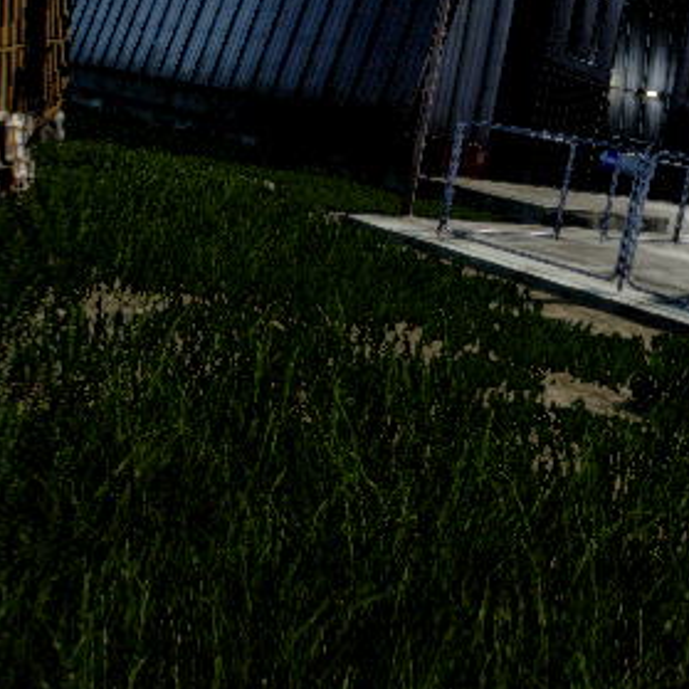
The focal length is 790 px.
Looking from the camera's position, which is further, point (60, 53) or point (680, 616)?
point (60, 53)

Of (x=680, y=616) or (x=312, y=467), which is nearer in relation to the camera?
(x=680, y=616)

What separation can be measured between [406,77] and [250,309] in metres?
18.1

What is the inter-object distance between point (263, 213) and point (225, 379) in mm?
7510

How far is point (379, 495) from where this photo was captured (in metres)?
3.74

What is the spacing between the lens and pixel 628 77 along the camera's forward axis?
147 ft

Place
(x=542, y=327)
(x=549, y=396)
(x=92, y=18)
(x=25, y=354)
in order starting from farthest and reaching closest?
(x=92, y=18)
(x=542, y=327)
(x=549, y=396)
(x=25, y=354)

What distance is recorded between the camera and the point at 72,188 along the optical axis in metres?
12.0

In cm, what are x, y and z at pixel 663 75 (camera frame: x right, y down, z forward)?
(1876, -1572, 4286)

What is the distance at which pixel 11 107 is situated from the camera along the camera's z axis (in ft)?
40.3

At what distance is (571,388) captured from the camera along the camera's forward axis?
7073 mm

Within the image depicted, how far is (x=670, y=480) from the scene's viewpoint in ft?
14.6

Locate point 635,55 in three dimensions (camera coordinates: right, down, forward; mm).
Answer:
(17514, -17267, 43812)

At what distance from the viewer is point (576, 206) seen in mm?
21584

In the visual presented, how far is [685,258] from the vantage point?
17709 mm

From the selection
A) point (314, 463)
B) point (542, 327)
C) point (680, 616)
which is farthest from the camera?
point (542, 327)

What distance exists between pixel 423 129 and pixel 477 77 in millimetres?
10372

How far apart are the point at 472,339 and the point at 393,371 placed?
2.51m

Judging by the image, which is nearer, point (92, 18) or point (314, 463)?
point (314, 463)

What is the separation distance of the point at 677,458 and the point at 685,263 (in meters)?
13.3

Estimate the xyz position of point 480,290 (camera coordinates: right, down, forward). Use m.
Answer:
(1.71, -0.68, 9.81)

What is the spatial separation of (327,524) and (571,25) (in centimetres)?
2919

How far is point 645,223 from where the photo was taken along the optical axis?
22777 millimetres
